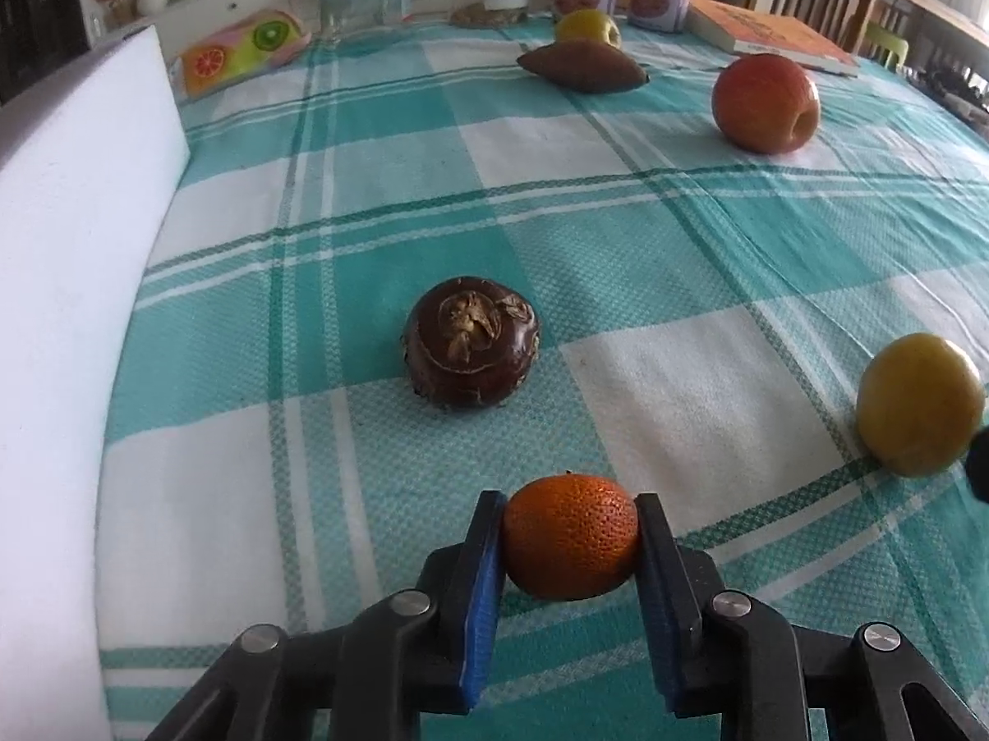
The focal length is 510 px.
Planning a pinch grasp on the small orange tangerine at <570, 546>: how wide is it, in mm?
29 mm
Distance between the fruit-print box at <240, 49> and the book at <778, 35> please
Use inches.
21.7 in
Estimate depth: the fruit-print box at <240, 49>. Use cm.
29.7 cm
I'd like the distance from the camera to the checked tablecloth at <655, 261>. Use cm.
20.5 cm
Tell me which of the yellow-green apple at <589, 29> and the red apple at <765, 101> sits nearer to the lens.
The red apple
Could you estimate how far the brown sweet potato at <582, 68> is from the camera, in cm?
29.2 cm
